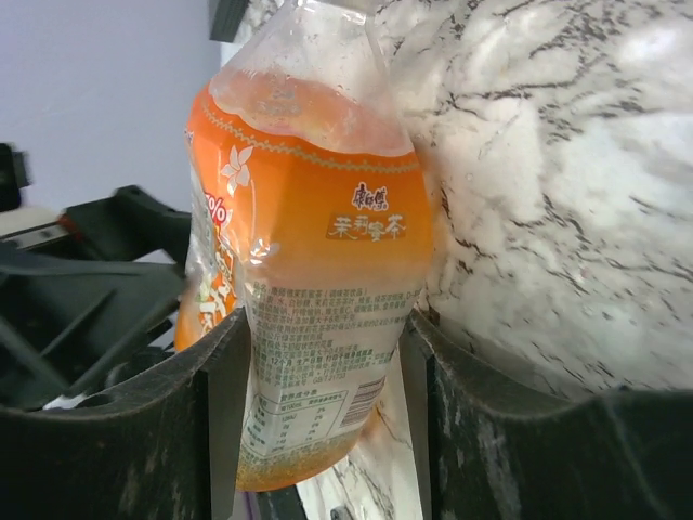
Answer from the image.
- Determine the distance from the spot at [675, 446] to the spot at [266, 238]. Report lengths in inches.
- It's about 3.5 in.
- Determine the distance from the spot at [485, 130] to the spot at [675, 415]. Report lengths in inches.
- It's about 3.7 in.
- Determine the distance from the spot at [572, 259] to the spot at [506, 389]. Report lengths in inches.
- It's about 1.3 in.
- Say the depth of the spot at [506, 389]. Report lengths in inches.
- About 3.0 in.
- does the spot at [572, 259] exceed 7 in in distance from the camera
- nope
